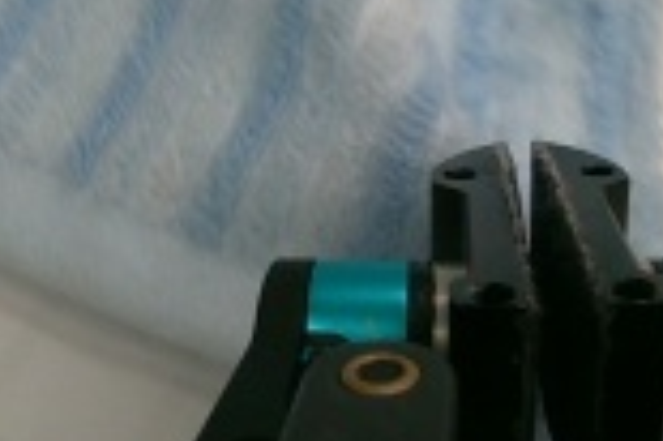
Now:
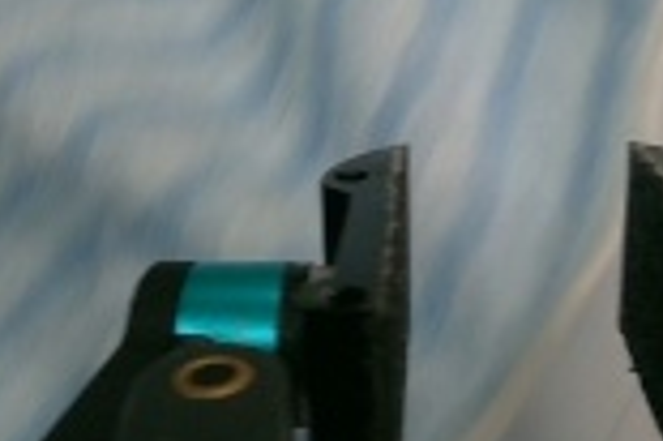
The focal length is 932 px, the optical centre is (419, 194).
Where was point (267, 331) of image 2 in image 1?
on the gripper
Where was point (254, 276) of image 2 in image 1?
on the gripper
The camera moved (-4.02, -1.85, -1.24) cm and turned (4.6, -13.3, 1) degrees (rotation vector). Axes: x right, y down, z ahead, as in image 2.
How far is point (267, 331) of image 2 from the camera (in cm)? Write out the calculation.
Match in image 1: it moves with the camera, so can't triangulate
Depth by eye ~ 8.0 cm
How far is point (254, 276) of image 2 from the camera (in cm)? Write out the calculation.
Match in image 1: it moves with the camera, so can't triangulate
Depth by eye ~ 8.5 cm
